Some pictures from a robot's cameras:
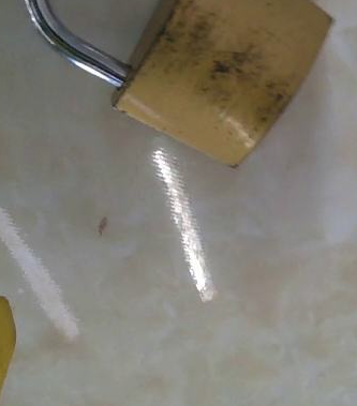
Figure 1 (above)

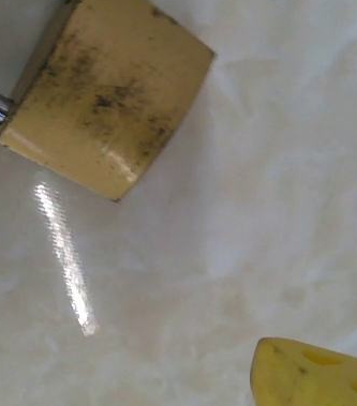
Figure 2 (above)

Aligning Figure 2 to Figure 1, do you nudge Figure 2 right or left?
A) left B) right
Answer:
B
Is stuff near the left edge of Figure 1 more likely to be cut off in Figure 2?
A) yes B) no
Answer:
A
